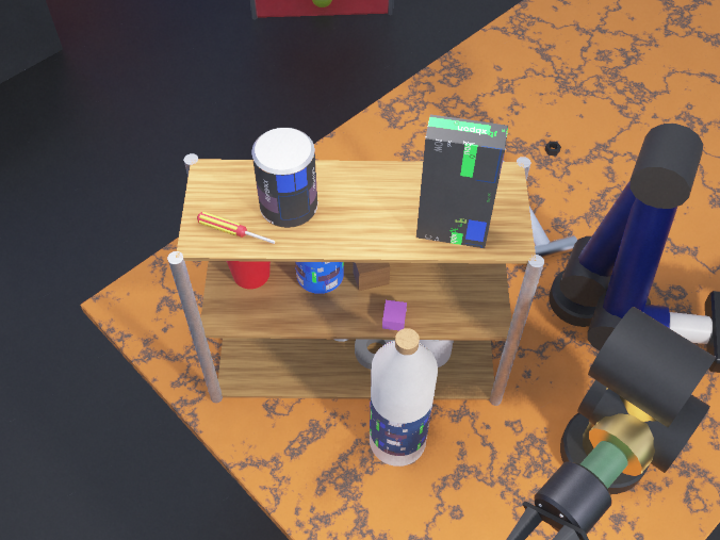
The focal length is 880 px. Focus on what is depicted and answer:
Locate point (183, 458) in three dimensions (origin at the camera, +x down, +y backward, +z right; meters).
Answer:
(0.494, -2.308, -0.462)

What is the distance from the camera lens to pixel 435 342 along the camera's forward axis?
1348 millimetres

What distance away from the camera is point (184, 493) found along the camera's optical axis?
2.255 meters

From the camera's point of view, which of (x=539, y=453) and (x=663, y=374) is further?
(x=539, y=453)

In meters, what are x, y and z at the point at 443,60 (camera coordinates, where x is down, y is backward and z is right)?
(-0.440, -1.836, 0.175)

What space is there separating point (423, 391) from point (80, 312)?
1674mm

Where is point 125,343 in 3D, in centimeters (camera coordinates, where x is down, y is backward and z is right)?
(12.1, -145.2, -38.8)

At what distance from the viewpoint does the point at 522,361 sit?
4.710ft

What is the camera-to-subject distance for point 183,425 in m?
2.360

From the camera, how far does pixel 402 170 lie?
1156 millimetres

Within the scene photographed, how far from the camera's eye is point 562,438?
133.6cm

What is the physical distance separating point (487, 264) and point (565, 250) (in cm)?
29.4

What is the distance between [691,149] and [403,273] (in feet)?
1.414

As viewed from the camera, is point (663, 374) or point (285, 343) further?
point (285, 343)

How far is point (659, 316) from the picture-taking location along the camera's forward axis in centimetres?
133.9

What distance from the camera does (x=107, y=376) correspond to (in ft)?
8.011

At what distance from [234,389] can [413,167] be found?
485mm

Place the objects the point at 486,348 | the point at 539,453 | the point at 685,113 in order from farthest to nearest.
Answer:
the point at 685,113 → the point at 486,348 → the point at 539,453

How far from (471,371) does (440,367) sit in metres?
0.050

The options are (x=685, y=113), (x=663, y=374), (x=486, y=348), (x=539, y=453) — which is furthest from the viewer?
(x=685, y=113)

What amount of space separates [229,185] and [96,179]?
6.047 feet

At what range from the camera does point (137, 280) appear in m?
1.522
